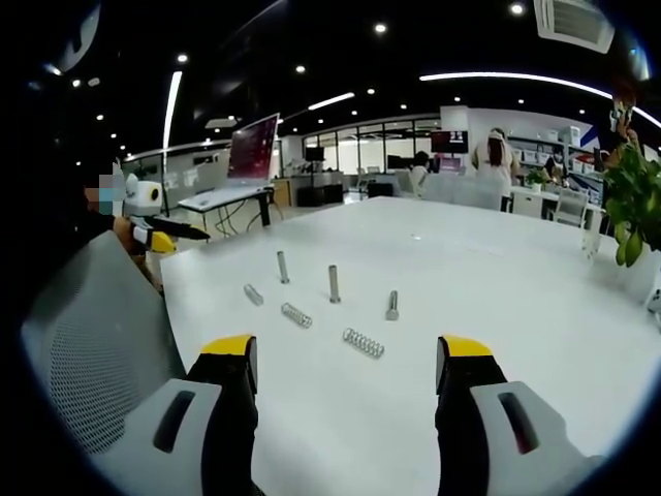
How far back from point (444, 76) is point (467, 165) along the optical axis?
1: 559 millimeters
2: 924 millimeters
2
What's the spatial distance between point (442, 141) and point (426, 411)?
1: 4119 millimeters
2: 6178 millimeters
1
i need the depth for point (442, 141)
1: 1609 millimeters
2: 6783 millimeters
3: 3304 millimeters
3
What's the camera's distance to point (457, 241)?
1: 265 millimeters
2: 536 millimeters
2
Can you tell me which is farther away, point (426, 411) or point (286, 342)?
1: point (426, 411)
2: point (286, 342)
2
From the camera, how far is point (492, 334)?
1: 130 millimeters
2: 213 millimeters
2
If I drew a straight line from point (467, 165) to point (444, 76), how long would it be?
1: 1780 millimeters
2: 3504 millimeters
1
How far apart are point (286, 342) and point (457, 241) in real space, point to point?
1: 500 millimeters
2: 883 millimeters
1
